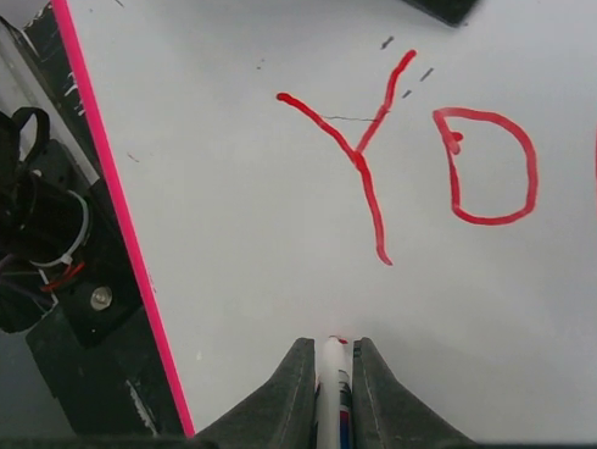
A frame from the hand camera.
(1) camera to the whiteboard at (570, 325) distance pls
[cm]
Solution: 16.2 centimetres.
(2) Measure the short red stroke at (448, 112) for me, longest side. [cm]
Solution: 3.3 centimetres.
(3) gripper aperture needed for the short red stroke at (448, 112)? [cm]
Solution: 2.3 centimetres.
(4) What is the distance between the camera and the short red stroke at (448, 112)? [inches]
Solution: 5.8 inches.
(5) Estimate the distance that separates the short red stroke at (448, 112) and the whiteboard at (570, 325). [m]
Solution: 0.074 metres.
